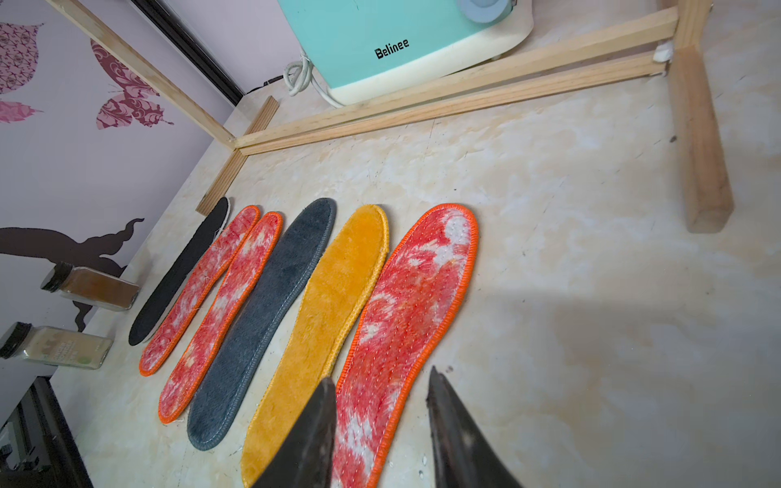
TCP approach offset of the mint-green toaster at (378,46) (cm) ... 32.2
